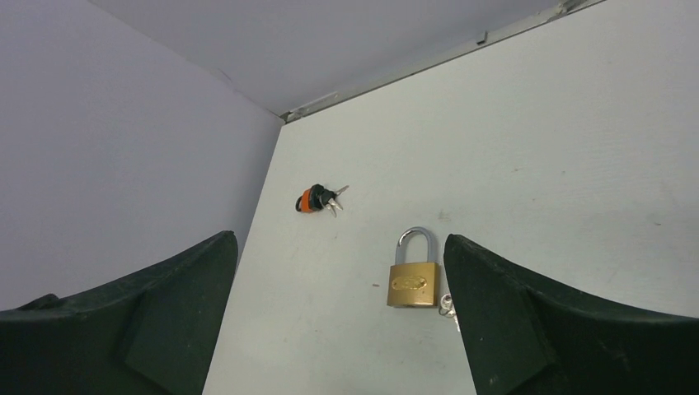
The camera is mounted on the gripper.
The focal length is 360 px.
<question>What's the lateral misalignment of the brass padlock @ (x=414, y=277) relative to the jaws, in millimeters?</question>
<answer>right 83 mm</answer>
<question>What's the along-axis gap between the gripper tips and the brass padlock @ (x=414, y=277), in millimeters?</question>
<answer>roughly 119 mm</answer>
